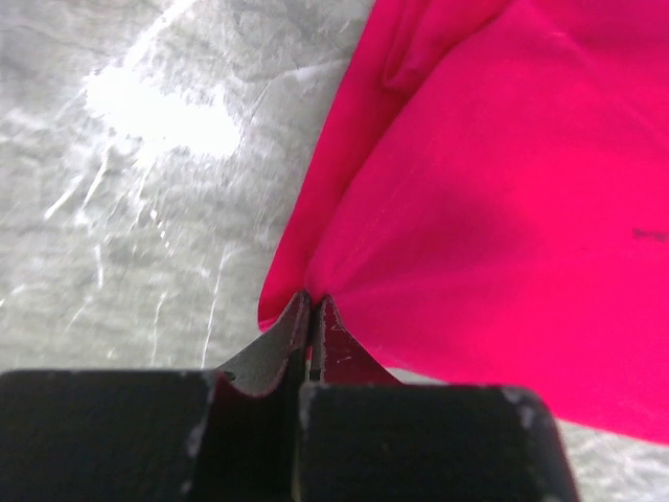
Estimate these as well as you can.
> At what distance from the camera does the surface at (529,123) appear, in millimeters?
145
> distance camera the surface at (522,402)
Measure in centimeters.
3.3
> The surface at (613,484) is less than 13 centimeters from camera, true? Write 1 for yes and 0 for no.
0
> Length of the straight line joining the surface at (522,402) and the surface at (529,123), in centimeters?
13.8
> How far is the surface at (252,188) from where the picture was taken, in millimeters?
152
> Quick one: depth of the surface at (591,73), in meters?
0.137
